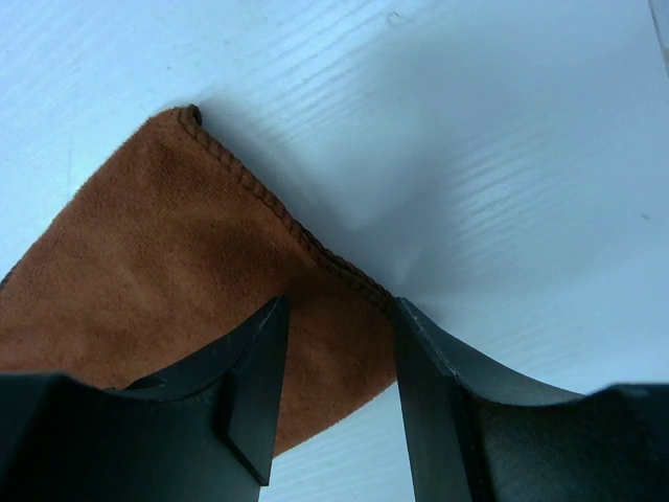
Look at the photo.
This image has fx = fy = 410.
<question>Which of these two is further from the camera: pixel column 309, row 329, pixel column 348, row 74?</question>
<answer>Pixel column 309, row 329.</answer>
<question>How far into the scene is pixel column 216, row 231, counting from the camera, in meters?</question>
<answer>Approximately 0.144 meters.</answer>
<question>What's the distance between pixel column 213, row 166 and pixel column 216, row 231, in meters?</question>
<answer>Approximately 0.023 meters.</answer>
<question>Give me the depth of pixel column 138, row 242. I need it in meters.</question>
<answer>Approximately 0.145 meters.</answer>
